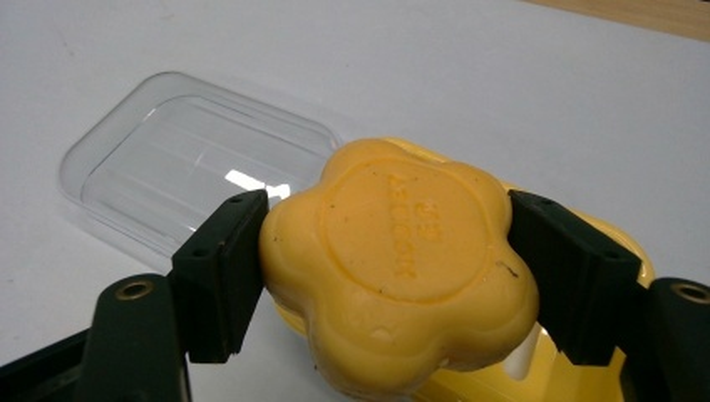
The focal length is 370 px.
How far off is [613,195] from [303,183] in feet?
0.545

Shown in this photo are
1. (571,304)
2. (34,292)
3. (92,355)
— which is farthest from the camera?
(34,292)

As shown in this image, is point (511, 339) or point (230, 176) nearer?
point (511, 339)

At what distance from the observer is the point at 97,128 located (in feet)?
0.721

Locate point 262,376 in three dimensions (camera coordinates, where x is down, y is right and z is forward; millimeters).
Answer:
(73, -39, 151)

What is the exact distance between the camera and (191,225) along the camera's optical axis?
0.609ft

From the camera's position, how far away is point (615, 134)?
21.3 cm

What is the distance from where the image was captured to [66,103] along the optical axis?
0.231 meters

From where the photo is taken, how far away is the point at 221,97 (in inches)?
9.05

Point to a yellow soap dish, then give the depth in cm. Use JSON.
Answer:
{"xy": [576, 381], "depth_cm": 13.9}

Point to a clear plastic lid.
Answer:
(196,168)

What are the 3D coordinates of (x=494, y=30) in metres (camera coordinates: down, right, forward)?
(-0.122, 0.101, 0.259)

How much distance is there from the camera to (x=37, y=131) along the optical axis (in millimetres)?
219

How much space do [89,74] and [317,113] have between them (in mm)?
160

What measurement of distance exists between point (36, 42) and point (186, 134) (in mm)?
156

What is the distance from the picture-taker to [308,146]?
0.689 feet

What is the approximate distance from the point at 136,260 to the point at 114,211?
34 mm

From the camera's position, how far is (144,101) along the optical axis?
0.230 meters

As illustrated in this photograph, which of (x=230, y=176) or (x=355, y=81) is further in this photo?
(x=355, y=81)

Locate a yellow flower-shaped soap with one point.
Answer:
[397,263]
